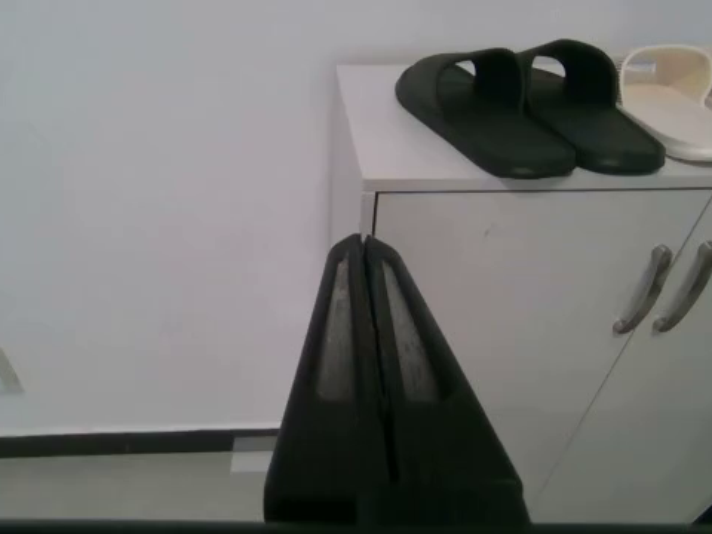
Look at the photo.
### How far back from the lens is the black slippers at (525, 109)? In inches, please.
Its depth is about 15.5 in.

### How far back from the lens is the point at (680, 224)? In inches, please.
Its depth is about 14.6 in.

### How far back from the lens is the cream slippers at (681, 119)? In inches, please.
Its depth is about 15.6 in.

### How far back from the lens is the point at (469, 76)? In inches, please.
Its depth is about 17.0 in.

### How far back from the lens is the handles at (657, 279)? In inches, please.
Its depth is about 15.4 in.

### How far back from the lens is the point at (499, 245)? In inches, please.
Its depth is about 14.0 in.

